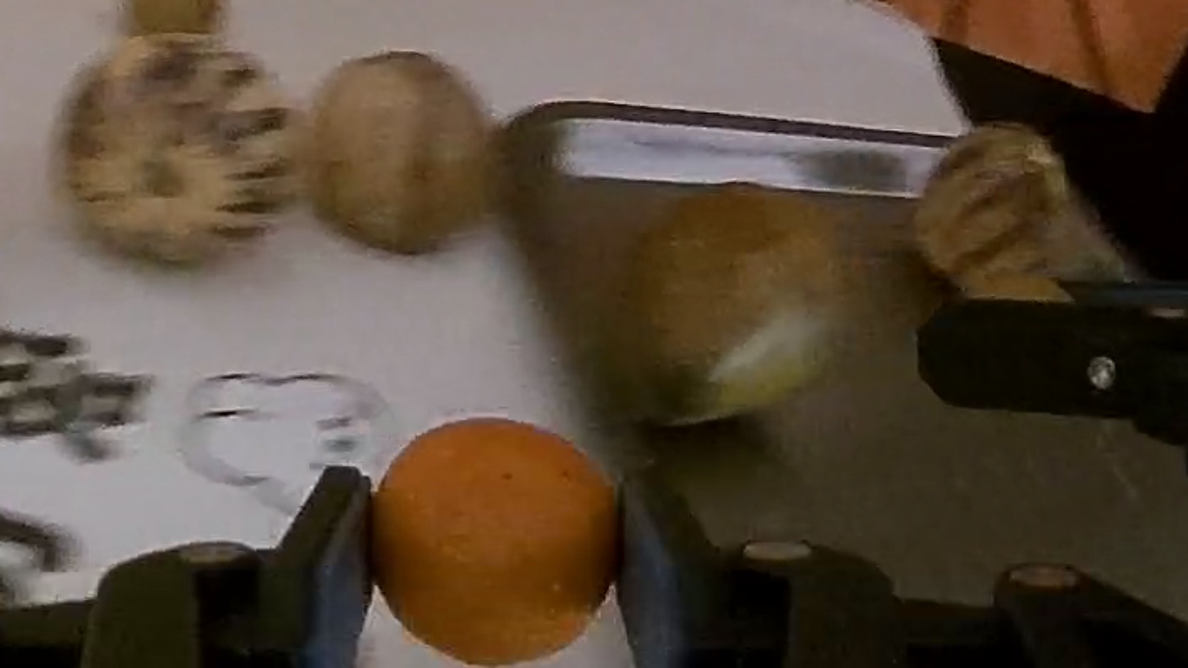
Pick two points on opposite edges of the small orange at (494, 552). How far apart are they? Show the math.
True size ≈ 3.0 cm
Edges: (494, 420), (494, 667)
Size in pixels = 667 - 420 = 247 px
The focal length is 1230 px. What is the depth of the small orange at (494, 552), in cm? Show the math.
Depth = focal length · true size / size in pixels = 1230 · 3.0 / 247 = 14.9 cm
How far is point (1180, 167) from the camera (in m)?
0.93
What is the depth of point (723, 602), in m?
0.11
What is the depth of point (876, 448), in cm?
28.5
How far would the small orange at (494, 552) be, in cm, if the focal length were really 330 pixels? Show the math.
Depth = focal length · true size / size in pixels = 330 · 3.0 / 247 = 4.0 cm
